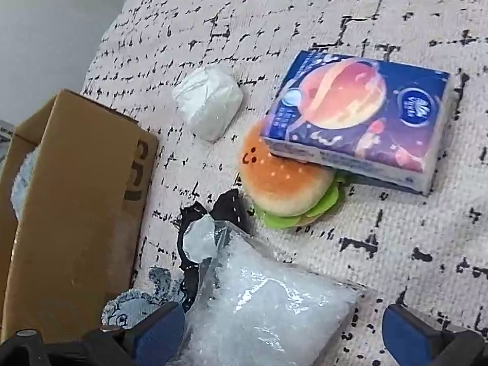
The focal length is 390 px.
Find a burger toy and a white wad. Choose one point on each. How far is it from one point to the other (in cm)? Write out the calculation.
Burger toy: at (285, 181), depth ≈ 17.2 cm
White wad: at (209, 100), depth ≈ 23.5 cm
Offset across the image ≈ 7.5 cm
Depth offset = 23.5 - 17.2 = 6.3 cm
Distance = √(offset across the image² + depth offset²) = √(7.5² + 6.3²) = 9.8 cm
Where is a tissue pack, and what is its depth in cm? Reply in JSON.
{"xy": [361, 116], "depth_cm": 14.4}
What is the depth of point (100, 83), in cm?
42.5
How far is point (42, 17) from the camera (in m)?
1.072
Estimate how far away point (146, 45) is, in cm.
37.5
